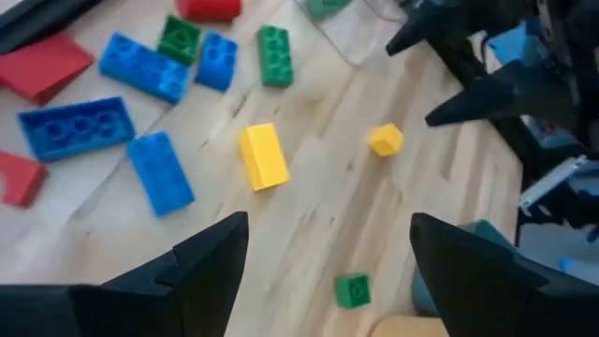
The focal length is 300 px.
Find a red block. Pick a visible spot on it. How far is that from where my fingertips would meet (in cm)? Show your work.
Where the fingertips would meet: pixel (330, 224), depth: about 11.0 cm
Red block: pixel (23, 172), depth: about 19.0 cm
Forward = object depth - fingertip depth = 19.0 - 11.0 = 8.0 cm
Right of the fingertips: about -18.7 cm
Down from the fingertips: about -1.8 cm
Total distance = sqrt(forward^2 + right^2 + down^2) = sqrt(8.0^2 + (-18.7)^2 + (-1.8)^2) = 20.4 cm
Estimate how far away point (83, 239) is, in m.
0.22
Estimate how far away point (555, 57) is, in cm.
17.8
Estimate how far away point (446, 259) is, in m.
0.08
